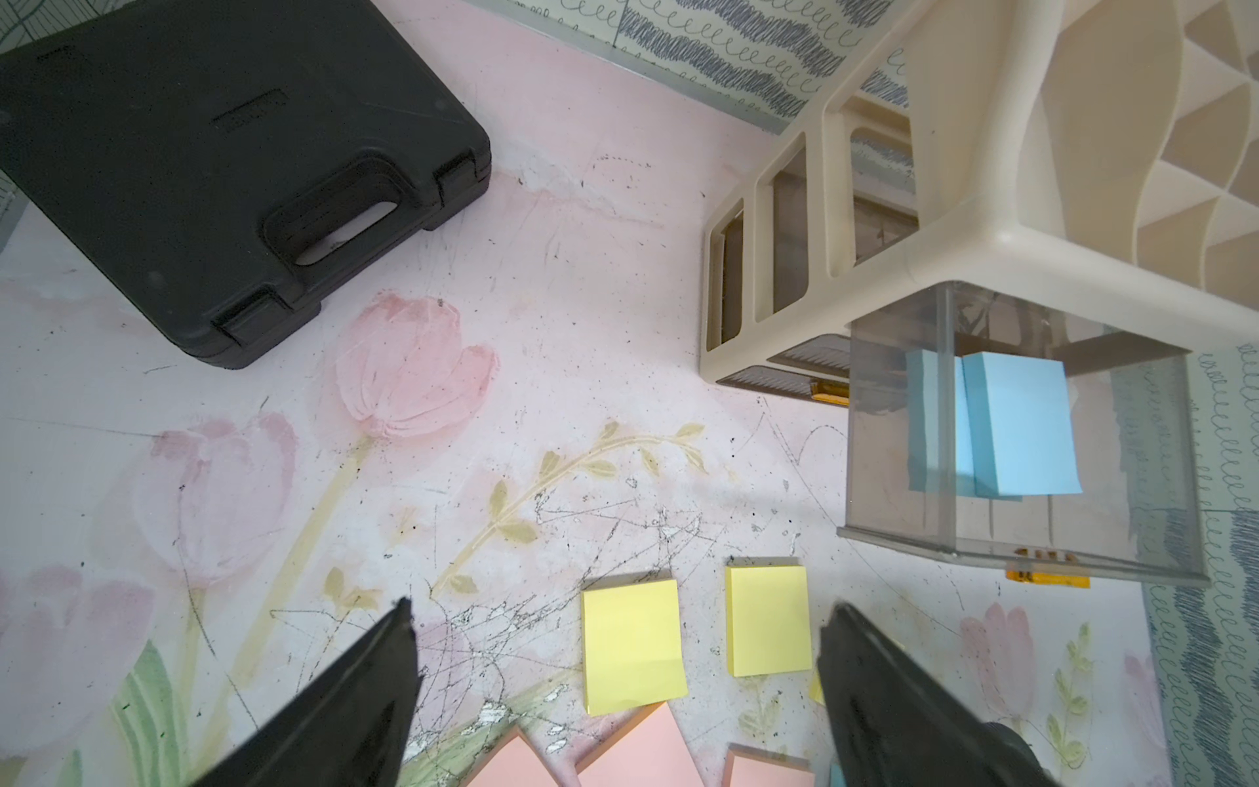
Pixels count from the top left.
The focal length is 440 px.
1. The yellow sticky note at x=631, y=624 — depth? Answer in a sentence.
In camera coordinates, the yellow sticky note at x=631, y=624 has a depth of 13.2 in.
2. Please give distance of the black case at x=207, y=129 from the yellow sticky note at x=631, y=624. Answer in a sentence.
Measured point to point, the black case at x=207, y=129 and the yellow sticky note at x=631, y=624 are 16.2 in apart.
3. Teleop here, how wide is the yellow sticky note at x=631, y=624 so I can set the jaws? Answer in a sentence.
To fit around the yellow sticky note at x=631, y=624, the fingers should spread 3.0 in.
